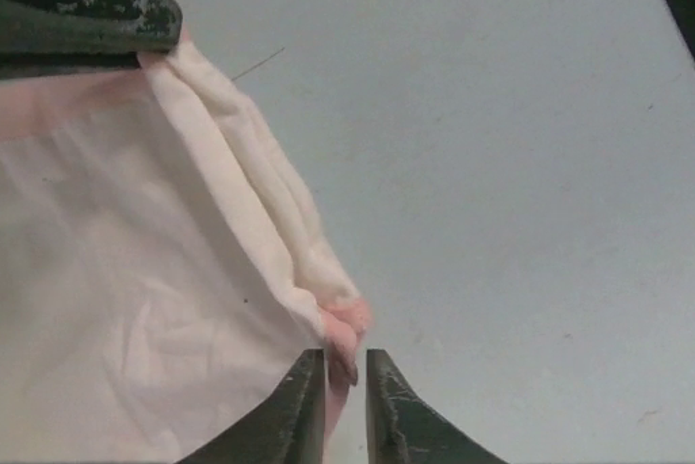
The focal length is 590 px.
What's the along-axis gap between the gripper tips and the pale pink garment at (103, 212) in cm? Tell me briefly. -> About 5 cm.
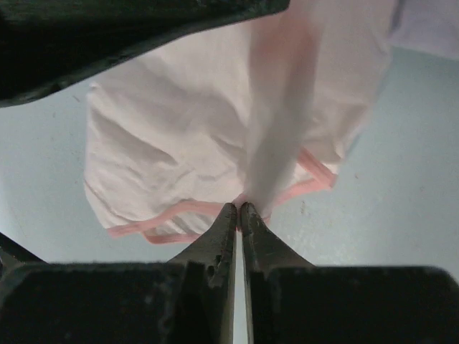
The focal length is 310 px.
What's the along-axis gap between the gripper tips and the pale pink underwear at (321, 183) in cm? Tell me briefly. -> About 2 cm.
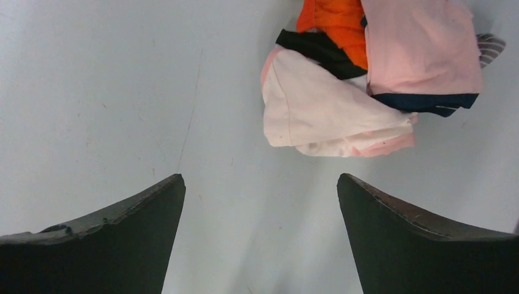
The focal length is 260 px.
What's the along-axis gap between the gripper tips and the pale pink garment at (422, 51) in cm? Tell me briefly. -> About 16 cm.
